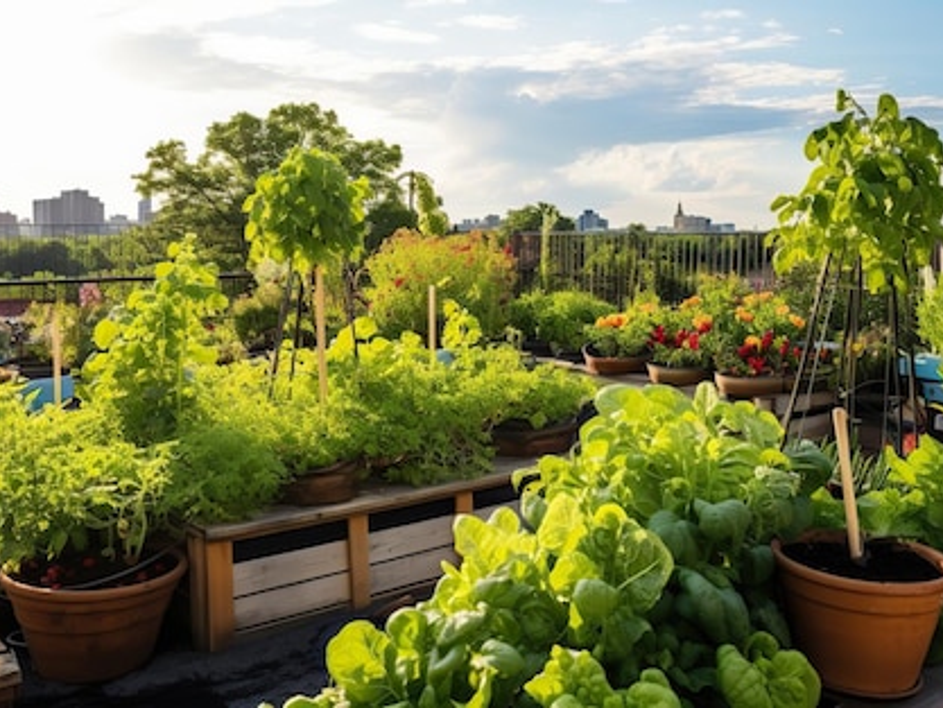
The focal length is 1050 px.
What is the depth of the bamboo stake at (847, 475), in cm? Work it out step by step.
Endpoints: (839, 406), (857, 563)
Actual span ≈ 31.2 cm
Span in the image = √((857 − 839)² + (563 − 406)²) = 158 px
Depth = focal length × actual span ÷ span in the image = 1050 × 31.2 ÷ 158 = 207.3 cm
